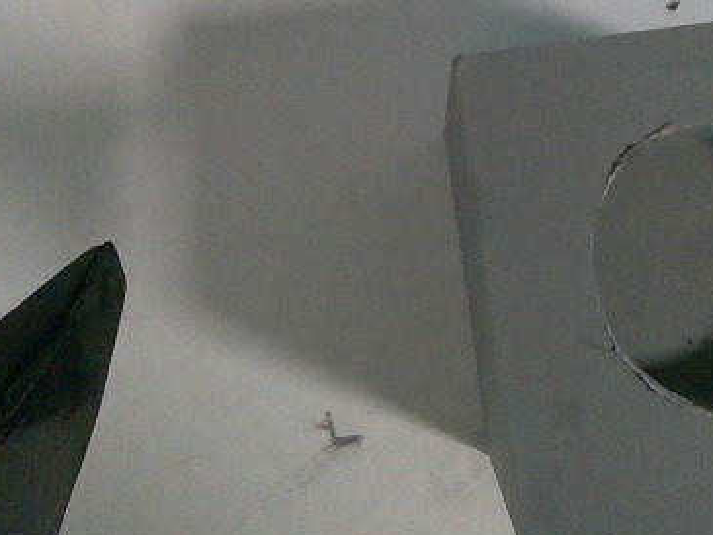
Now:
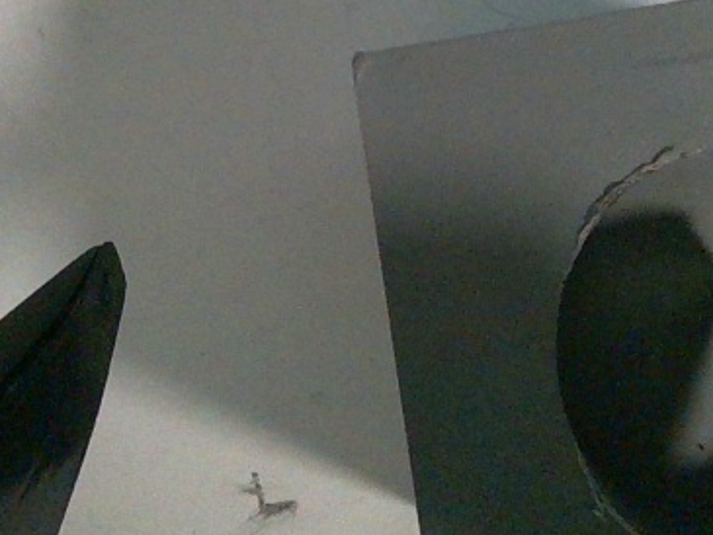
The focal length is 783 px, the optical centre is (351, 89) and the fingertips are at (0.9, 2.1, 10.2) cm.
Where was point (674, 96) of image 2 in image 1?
[672, 89]
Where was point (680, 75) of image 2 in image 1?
[676, 75]
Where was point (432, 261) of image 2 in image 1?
[504, 195]
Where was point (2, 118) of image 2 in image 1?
[127, 120]
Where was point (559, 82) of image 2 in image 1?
[593, 78]
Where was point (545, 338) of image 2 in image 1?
[583, 247]
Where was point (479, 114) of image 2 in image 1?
[537, 97]
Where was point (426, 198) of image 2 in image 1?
[500, 151]
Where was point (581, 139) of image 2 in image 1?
[607, 115]
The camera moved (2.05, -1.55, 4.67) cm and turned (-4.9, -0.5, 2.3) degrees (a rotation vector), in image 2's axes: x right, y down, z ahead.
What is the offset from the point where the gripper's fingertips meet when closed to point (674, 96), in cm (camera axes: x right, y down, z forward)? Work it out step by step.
Match in image 1: (672, 89)
Lens distortion: small
Without the rotation = (672, 89) rotated by (4.9, 0.5, -2.3) degrees = (680, 9)
Parallax in y = 9 - 96 = -87 px
Pixels from centre = 9 - 89 = -80 px
Depth = (focal length * move down - pixels from centre * move ahead) / parallax = (783 * (-1.55) - (-80) * 4.67) / (-87) = (-1213.65 - (-373.6)) / (-87) = -840.05 / (-87) = 9.7 cm
Right of the camera = (x - centre x) * depth / focal length = (674 - 351) * 9.7 / 783 = 4.0 cm
Down from the camera = (y - centre y) * depth / focal length = (96 - 89) * 9.7 / 783 = 0.1 cm
From the fingertips = (right, down, depth) - fingertips = (4.0, 0.1, 9.7) - (0.9, 2.1, 10.2) = (3.1, -2.0, -0.5) cm
Between the fingers? no
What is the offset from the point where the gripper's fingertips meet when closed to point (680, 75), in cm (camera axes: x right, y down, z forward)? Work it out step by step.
Match in image 1: (676, 75)
Lens distortion: small
Without the rotation = (676, 75) rotated by (4.9, 0.5, -2.3) degrees = (684, -6)
Parallax in y = -6 - 75 = -81 px
Pixels from centre = -6 - 89 = -95 px
Depth = (focal length * move down - pixels from centre * move ahead) / parallax = (783 * (-1.55) - (-95) * 4.67) / (-81) = (-1213.65 - (-443.65)) / (-81) = -770 / (-81) = 9.5 cm
Right of the camera = (x - centre x) * depth / focal length = (680 - 351) * 9.5 / 783 = 4.0 cm
Down from the camera = (y - centre y) * depth / focal length = (75 - 89) * 9.5 / 783 = -0.2 cm
From the fingertips = (right, down, depth) - fingertips = (4.0, -0.2, 9.5) - (0.9, 2.1, 10.2) = (3.1, -2.3, -0.7) cm
Between the fingers? no
